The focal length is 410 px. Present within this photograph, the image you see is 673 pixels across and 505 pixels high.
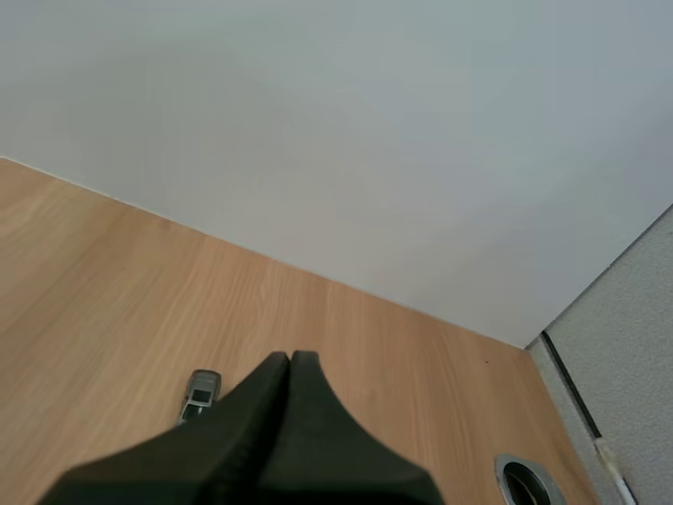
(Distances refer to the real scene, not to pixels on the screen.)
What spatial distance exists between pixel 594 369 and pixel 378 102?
43.0 cm

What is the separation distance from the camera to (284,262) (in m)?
0.54

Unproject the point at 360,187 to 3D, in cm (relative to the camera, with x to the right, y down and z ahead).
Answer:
(2.4, -7.9, 46.9)

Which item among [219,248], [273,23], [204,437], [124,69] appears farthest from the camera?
[219,248]

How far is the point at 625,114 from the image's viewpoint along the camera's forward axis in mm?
414

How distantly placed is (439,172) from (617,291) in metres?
0.29

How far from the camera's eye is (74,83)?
0.41 meters

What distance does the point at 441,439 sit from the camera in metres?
0.42

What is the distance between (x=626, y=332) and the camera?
49.0 centimetres

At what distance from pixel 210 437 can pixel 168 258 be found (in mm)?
425

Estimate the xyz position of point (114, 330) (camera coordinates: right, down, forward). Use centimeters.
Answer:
(-19.9, 6.6, 35.9)

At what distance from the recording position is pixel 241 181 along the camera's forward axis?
46.9 centimetres

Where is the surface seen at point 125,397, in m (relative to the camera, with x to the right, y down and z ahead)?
(-0.169, 0.111, 0.320)

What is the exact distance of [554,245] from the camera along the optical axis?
1.674 feet

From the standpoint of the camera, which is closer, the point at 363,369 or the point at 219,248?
the point at 363,369

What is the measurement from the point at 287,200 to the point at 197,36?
7.44 inches

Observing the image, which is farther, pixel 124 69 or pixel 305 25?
pixel 124 69

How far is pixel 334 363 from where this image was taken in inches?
17.33

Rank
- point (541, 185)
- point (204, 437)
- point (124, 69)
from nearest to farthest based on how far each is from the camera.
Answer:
point (204, 437), point (124, 69), point (541, 185)

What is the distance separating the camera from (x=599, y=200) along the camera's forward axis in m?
0.47

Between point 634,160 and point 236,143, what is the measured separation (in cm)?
43.8

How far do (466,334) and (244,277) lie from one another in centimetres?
32.7

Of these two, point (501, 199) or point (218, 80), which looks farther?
point (501, 199)
